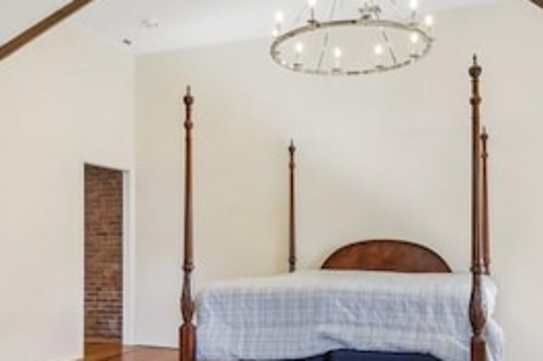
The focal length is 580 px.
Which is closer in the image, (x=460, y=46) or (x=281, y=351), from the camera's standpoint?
(x=281, y=351)

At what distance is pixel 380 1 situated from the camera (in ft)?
15.9

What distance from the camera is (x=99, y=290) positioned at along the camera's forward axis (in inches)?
254

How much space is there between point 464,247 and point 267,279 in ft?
6.50

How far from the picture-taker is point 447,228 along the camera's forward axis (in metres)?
4.92

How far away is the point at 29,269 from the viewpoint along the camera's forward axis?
4957mm

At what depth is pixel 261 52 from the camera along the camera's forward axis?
5810mm

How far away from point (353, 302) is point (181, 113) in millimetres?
3349

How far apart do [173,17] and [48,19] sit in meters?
2.69

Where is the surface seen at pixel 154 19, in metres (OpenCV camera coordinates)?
(-1.01, -1.38, 5.29)

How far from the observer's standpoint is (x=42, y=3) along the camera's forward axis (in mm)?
2499

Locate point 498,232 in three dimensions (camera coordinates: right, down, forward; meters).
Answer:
(1.89, 0.44, 4.75)

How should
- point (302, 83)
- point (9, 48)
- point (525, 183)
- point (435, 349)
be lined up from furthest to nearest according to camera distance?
point (302, 83) > point (525, 183) > point (435, 349) > point (9, 48)

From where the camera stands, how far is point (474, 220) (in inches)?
121

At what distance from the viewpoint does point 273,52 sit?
375 centimetres

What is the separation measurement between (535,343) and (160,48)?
14.8 feet

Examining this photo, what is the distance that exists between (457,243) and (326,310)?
1.98 metres

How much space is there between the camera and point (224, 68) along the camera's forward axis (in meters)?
5.93

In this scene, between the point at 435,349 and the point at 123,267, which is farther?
the point at 123,267

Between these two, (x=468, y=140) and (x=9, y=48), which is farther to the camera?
(x=468, y=140)

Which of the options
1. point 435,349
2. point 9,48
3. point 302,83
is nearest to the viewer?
point 9,48

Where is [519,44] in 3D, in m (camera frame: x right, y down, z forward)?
(2.05, -1.11, 4.87)

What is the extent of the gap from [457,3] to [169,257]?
359cm
